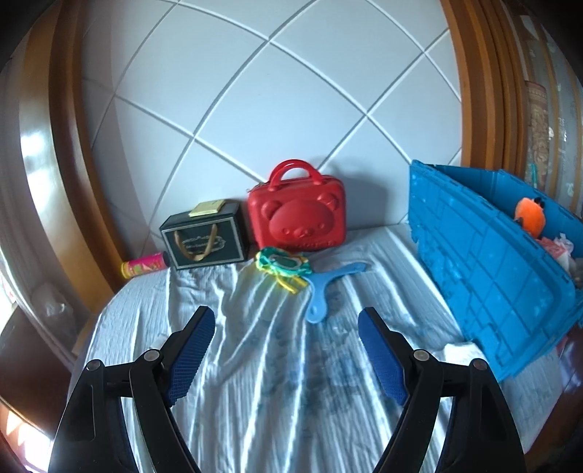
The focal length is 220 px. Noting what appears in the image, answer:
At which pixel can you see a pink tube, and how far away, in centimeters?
[144, 264], 71.5 centimeters

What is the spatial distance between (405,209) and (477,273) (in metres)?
0.60

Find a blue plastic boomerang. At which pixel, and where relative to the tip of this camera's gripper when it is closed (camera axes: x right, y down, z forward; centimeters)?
(318, 283), offset (8.2, 5.9, 45.4)

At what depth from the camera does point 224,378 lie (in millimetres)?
386

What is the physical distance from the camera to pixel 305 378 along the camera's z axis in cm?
37.4

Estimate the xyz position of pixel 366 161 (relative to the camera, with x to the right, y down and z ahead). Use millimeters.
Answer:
(276, -305, 714)

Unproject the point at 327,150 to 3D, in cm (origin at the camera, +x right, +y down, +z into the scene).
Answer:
(13.3, -32.7, 68.8)

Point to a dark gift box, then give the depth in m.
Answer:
(204, 241), 0.681 m

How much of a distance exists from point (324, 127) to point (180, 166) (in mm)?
500

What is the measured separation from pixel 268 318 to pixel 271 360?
4.66 inches

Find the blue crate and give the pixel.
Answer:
[488,261]

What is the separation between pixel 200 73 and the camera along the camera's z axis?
1.686 feet

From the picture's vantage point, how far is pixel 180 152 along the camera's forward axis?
64.8cm

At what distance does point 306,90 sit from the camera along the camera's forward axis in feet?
1.90

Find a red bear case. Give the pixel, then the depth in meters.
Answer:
(296, 214), 0.620 meters

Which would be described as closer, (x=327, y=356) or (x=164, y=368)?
(x=164, y=368)

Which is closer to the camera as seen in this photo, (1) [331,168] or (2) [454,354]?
(2) [454,354]

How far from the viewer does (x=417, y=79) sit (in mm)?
538

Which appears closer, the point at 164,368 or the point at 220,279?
the point at 164,368

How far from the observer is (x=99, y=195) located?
1.989ft

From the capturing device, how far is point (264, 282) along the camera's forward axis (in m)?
0.63

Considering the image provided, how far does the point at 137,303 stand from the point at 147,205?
37.1 centimetres
